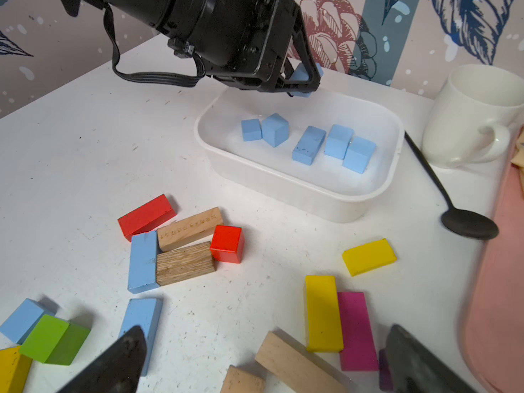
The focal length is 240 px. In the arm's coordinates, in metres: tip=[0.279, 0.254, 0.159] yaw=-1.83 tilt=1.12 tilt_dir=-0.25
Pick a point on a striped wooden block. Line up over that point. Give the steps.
Striped wooden block: pixel (184, 263)
Spot straight below the gripper: (270, 370)
Error right in the image ≈ -0.091 m
Error up in the image ≈ 0.089 m
Image right, in the arm's axes = (cos(yaw), sin(yaw)) = (cos(-1.83), sin(-1.83)) = (-0.256, -0.967)
Image up, in the arm's axes = (-sin(yaw), cos(yaw)) = (0.967, -0.256)
Move = error right × image right + error up × image up = -0.091 × (-0.256, -0.967) + 0.089 × (0.967, -0.256) = (0.109, 0.065) m
Goal = tip + move = (0.279, 0.254) + (0.109, 0.065) = (0.388, 0.319) m
Distance to move = √(0.109² + 0.065²) = 0.127 m
Lined up before the move (within 0.02 m)? 0.127 ≥ 0.02, so no
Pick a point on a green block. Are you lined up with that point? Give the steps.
Green block: pixel (54, 338)
Spot straight below the gripper: (270, 370)
Error right in the image ≈ -0.186 m
Error up in the image ≈ 0.019 m
Image right, in the arm's axes = (cos(yaw), sin(yaw)) = (cos(-1.83), sin(-1.83)) = (-0.256, -0.967)
Image up, in the arm's axes = (-sin(yaw), cos(yaw)) = (0.967, -0.256)
Move = error right × image right + error up × image up = -0.186 × (-0.256, -0.967) + 0.019 × (0.967, -0.256) = (0.066, 0.175) m
Goal = tip + move = (0.279, 0.254) + (0.066, 0.175) = (0.345, 0.429) m
Distance to move = √(0.066² + 0.175²) = 0.187 m
Lined up (within 0.02 m)? 0.187 ≥ 0.02, so no
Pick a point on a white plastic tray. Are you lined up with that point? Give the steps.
White plastic tray: pixel (296, 191)
Spot straight below the gripper: (270, 370)
Error right in the image ≈ 0.030 m
Error up in the image ≈ 0.151 m
Image right, in the arm's axes = (cos(yaw), sin(yaw)) = (cos(-1.83), sin(-1.83)) = (-0.256, -0.967)
Image up, in the arm's axes = (-sin(yaw), cos(yaw)) = (0.967, -0.256)
Move = error right × image right + error up × image up = 0.030 × (-0.256, -0.967) + 0.151 × (0.967, -0.256) = (0.138, -0.068) m
Goal = tip + move = (0.279, 0.254) + (0.138, -0.068) = (0.417, 0.186) m
Distance to move = √(0.138² + (-0.068)²) = 0.154 m
Lined up (within 0.02 m)? 0.154 ≥ 0.02, so no
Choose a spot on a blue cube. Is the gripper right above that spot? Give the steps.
Blue cube: pixel (23, 320)
Spot straight below the gripper: (270, 370)
Error right in the image ≈ -0.237 m
Error up in the image ≈ 0.035 m
Image right, in the arm's axes = (cos(yaw), sin(yaw)) = (cos(-1.83), sin(-1.83)) = (-0.256, -0.967)
Image up, in the arm's axes = (-sin(yaw), cos(yaw)) = (0.967, -0.256)
Move = error right × image right + error up × image up = -0.237 × (-0.256, -0.967) + 0.035 × (0.967, -0.256) = (0.095, 0.220) m
Goal = tip + move = (0.279, 0.254) + (0.095, 0.220) = (0.374, 0.474) m
Distance to move = √(0.095² + 0.220²) = 0.240 m
Lined up (within 0.02 m)? 0.240 ≥ 0.02, so no
